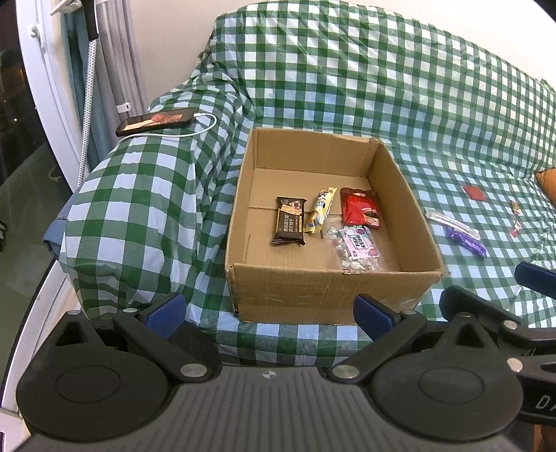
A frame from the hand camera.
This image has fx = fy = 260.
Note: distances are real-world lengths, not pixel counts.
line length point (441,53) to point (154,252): 93 centimetres.
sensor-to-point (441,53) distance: 53 centimetres.
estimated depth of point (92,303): 31 centimetres.
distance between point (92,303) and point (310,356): 34 centimetres.
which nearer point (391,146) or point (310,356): Point (310,356).
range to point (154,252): 31 centimetres.
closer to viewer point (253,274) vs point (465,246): Point (253,274).
